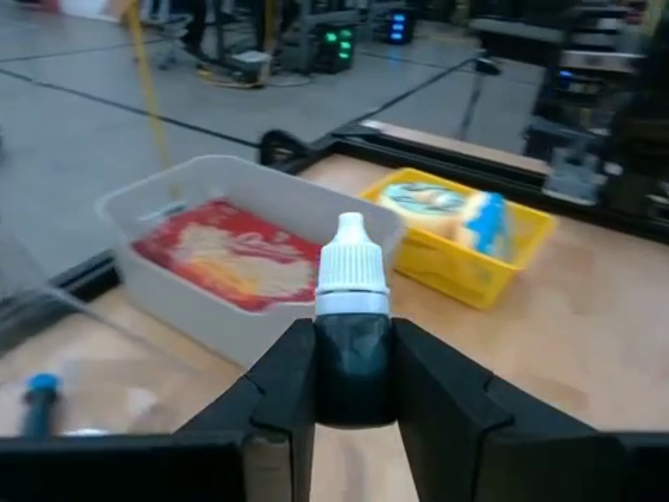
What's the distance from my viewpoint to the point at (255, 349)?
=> Approximately 278 mm.
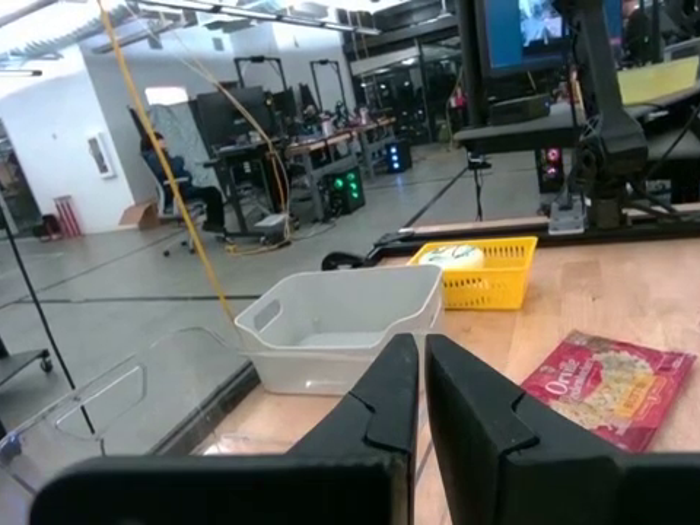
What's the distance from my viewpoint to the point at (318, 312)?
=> Approximately 568 mm.
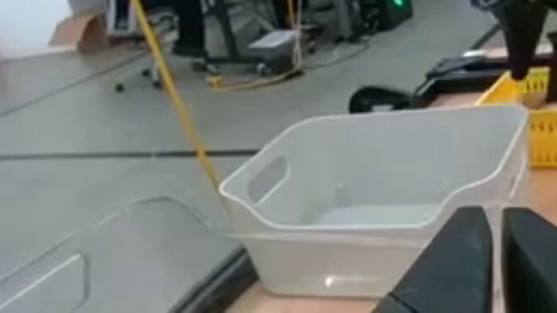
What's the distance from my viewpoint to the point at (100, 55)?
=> Approximately 5909 mm.
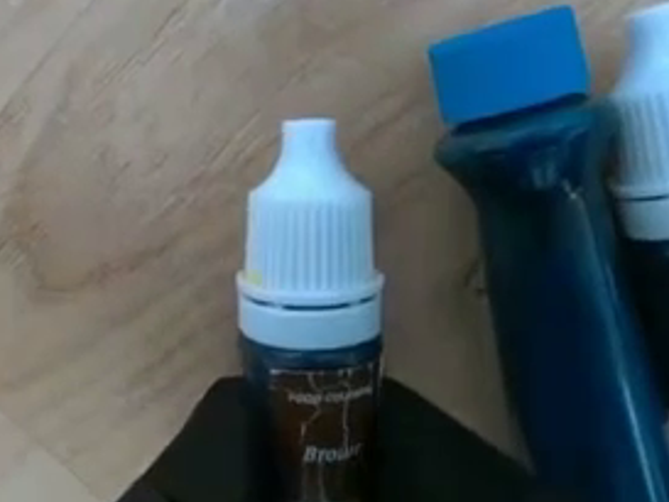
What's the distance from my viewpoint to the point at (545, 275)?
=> Approximately 94 mm.
